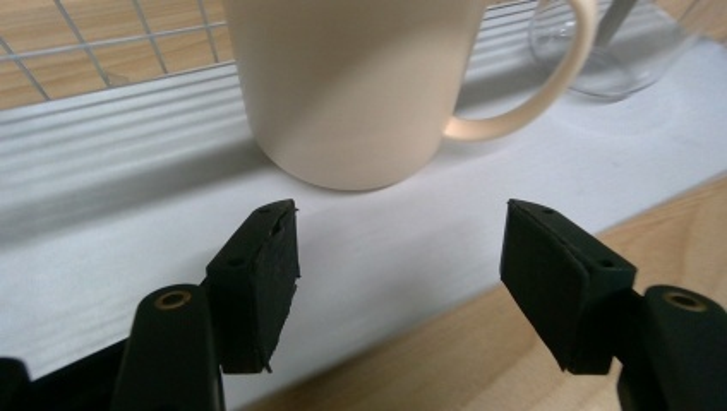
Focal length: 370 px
<question>How far off is point (x=554, y=303) from whoever took this picture (inches)? A rough figure will do. Format: JSON</question>
<answer>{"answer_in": 3}</answer>
<question>Find the depth of point (x=319, y=338). (Unit: inches) A rough figure will do. Format: JSON</question>
<answer>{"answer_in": 5}</answer>
<question>Estimate how far from the lens point (x=162, y=237) is. (Unit: inches) A rough figure will do. Format: JSON</question>
<answer>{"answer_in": 5}</answer>
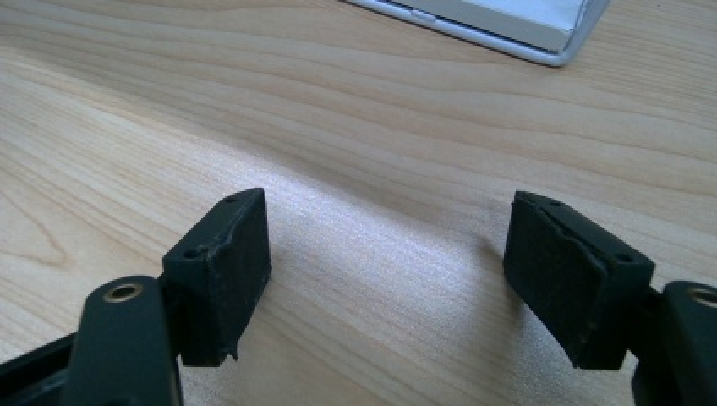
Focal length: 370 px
<question>How far off is point (x=208, y=127) from whoever took this picture (inches)? A rough figure will do. Format: JSON</question>
<answer>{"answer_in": 5}</answer>
<question>Find the depth of point (x=403, y=325). (Unit: inches) A rough figure will do. Format: JSON</question>
<answer>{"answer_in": 4}</answer>
<question>Estimate how far from the lens point (x=438, y=276) is. (Unit: inches) A rough figure will do. Format: JSON</question>
<answer>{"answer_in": 4}</answer>
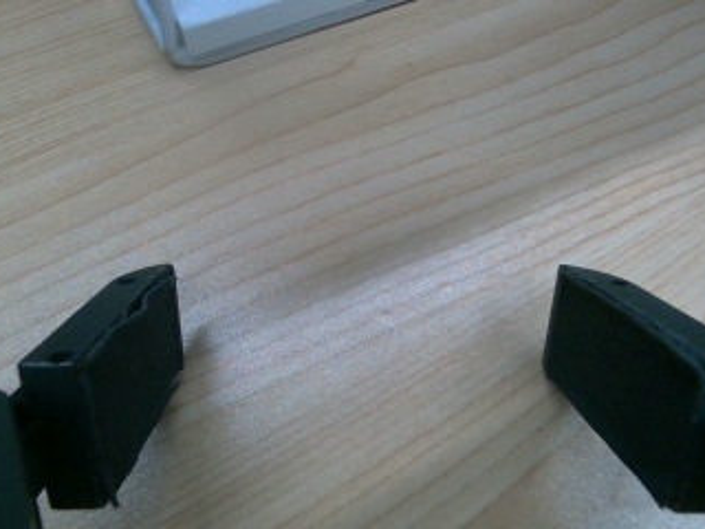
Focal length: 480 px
<question>How far off is point (x=454, y=106) from whoever took this picture (inches)? A rough figure will do. Format: JSON</question>
<answer>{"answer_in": 6}</answer>
<question>Find the depth of point (x=313, y=455). (Unit: inches) A rough figure will do. Format: JSON</question>
<answer>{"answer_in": 4}</answer>
<question>Estimate how far from the lens point (x=9, y=497) is. (Unit: inches) A rough figure will do. Format: JSON</question>
<answer>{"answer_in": 2}</answer>
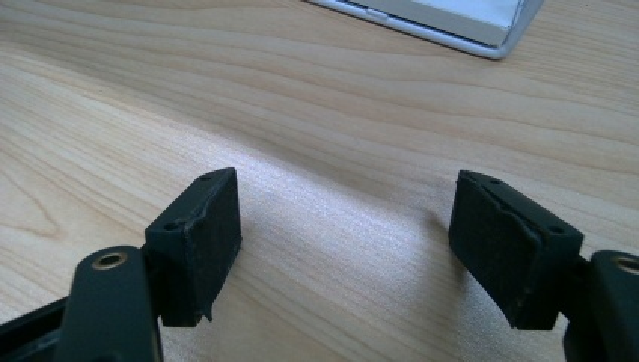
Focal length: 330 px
<question>How far off is point (x=571, y=169) from whoever took this picture (inches)? A rough figure will do. Format: JSON</question>
<answer>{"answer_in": 5}</answer>
<question>Find the depth of point (x=158, y=201). (Unit: inches) A rough figure will do. Format: JSON</question>
<answer>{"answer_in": 4}</answer>
<question>Estimate how far from the lens point (x=333, y=106) is. (Unit: inches) A rough figure will do. Format: JSON</question>
<answer>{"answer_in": 5}</answer>
